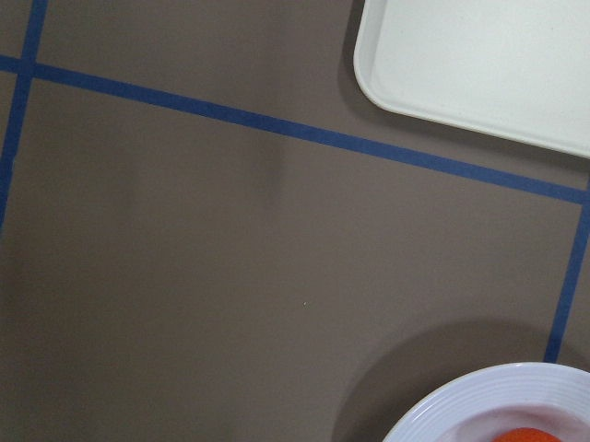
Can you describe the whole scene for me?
The camera looks down on a plain brownish-grey surface crossed by dark blue lines that form a large grid. A white, flat object with rounded corners and a raised rim is cut off at the top right, and a round white dish with an orange-red item in it is cut off at the bottom right. The middle and left of the surface are mostly empty, with soft shadows around the two white objects.
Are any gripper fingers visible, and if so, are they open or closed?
No gripper fingers can be seen in this picture, so there's no telling whether it is open or closed.
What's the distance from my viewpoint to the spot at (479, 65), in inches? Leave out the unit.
11.5
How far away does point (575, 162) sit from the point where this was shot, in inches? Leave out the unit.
11.8
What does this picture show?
It shows a brownish-grey surface marked with blue lines, with part of a white tray-like object at the top right and part of a round white dish holding something orange-red at the bottom right.
